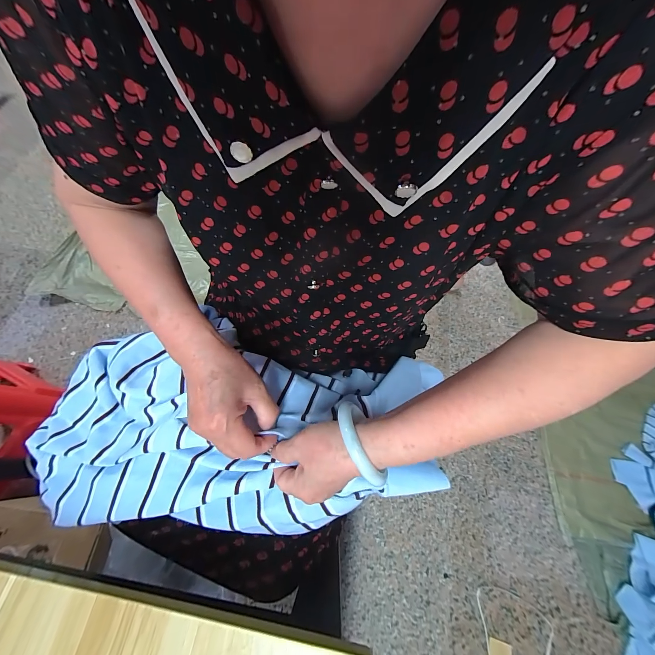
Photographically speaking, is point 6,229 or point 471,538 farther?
point 6,229

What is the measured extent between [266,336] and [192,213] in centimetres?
18.3

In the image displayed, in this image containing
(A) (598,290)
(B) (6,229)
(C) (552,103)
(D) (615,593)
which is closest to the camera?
(C) (552,103)

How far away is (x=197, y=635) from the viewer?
218 mm

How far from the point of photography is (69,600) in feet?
0.752

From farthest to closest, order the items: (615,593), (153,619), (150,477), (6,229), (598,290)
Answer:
(6,229) → (615,593) → (150,477) → (153,619) → (598,290)

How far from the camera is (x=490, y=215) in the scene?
177 mm

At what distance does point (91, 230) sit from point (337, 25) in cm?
27.2

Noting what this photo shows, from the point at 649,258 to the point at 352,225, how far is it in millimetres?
163

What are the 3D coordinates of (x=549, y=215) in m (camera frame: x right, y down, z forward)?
(0.131, -0.066, 0.162)

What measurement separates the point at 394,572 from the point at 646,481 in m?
0.811

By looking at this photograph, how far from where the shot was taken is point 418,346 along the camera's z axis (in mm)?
451

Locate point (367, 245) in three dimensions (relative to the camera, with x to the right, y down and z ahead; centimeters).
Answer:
(2.8, -5.8, 19.6)

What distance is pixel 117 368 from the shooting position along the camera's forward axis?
0.310 metres

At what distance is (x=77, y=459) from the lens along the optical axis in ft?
1.039

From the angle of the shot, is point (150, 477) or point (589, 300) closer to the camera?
point (589, 300)

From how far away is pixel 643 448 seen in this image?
0.894 meters

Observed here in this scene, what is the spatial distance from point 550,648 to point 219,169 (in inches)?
49.47

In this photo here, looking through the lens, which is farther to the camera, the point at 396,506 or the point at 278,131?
the point at 396,506

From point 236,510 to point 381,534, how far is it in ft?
2.409

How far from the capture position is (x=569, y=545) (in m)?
0.796

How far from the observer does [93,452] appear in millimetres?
308

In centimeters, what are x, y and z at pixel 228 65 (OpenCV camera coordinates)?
(-4.6, -12.1, 12.8)
